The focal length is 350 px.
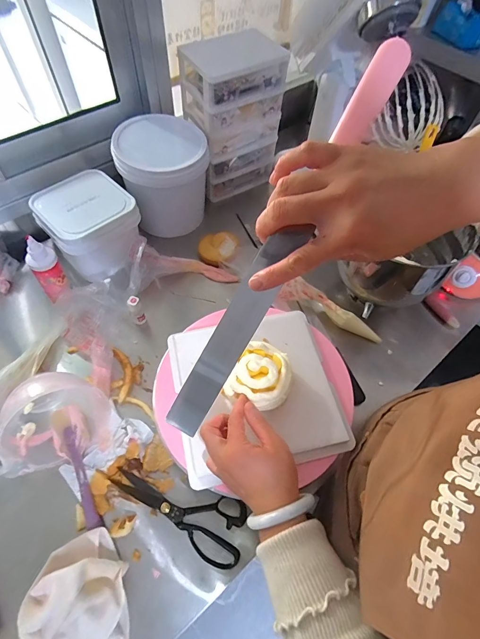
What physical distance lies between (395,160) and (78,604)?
1.908 feet

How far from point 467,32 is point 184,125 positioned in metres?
0.626

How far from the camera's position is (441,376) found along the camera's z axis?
1191 millimetres

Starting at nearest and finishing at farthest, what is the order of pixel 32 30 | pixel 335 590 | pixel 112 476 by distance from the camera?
pixel 335 590 → pixel 112 476 → pixel 32 30

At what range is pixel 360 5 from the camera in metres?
0.607

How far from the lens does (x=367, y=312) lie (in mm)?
745

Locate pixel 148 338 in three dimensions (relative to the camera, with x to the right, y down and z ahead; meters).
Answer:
(-0.194, 0.040, 0.734)

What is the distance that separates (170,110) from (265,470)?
2.684 feet

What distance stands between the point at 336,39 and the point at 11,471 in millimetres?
972

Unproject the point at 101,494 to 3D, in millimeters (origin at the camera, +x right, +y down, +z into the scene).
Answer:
(-217, 274, 545)

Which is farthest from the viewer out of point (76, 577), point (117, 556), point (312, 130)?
point (312, 130)

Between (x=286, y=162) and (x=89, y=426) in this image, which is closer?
(x=286, y=162)

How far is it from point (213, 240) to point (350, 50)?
18.75 inches

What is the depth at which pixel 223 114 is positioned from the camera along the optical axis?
2.437 feet

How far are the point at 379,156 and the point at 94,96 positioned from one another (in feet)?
6.094

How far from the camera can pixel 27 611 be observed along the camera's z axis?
433mm

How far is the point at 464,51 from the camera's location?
72.9cm

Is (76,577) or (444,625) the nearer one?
(444,625)

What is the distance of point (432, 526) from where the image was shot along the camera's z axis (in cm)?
26.1

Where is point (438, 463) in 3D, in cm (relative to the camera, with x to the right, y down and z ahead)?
(16.4, 11.9, 28.7)

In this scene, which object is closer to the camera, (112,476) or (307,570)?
(307,570)

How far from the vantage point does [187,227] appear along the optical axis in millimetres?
839

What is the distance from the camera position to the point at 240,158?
33.97 inches
